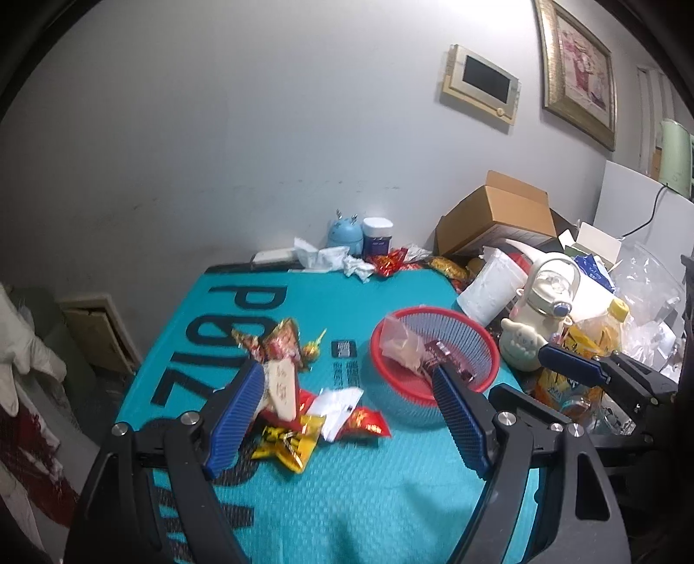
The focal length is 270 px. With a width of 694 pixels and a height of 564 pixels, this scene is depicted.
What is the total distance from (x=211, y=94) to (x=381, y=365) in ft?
2.152

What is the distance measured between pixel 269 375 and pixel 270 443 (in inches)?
2.95

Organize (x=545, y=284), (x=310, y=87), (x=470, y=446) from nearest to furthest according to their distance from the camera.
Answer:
(x=470, y=446) < (x=545, y=284) < (x=310, y=87)

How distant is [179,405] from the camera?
290 mm

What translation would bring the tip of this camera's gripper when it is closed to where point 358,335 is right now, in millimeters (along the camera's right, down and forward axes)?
(21, 34, 307)

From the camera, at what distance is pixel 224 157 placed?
0.518 meters

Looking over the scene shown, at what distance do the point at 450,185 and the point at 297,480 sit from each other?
0.708 metres

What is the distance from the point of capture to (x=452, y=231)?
0.607 meters

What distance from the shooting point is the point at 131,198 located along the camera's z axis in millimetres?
510

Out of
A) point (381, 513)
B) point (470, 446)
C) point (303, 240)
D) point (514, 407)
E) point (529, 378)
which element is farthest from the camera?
point (303, 240)

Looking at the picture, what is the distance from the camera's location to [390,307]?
0.501 m

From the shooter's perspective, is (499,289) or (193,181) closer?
(499,289)

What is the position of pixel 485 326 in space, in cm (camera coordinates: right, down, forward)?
(25.7, 6.0, 44.1)

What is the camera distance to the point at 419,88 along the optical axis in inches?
18.91

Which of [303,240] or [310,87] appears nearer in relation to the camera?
[310,87]

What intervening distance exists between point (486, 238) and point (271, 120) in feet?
1.826

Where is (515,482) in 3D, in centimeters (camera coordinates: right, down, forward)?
(4.2, 4.7, 4.4)

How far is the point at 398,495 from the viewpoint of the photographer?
0.722 ft

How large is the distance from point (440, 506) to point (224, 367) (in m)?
0.344

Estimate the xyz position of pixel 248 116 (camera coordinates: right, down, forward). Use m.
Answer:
(-0.220, -0.401, 0.475)

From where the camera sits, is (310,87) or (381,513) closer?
(381,513)

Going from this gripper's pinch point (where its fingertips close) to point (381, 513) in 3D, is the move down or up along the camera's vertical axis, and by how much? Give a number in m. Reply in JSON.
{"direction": "down", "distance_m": 0.190}

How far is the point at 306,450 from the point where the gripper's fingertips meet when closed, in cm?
17.2

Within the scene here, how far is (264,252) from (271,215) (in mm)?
95

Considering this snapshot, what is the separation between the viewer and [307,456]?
9.17 inches

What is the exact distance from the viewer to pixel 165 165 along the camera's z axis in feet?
1.614

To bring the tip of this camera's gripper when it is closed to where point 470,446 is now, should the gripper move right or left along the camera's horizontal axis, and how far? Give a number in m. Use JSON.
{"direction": "right", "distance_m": 0.041}
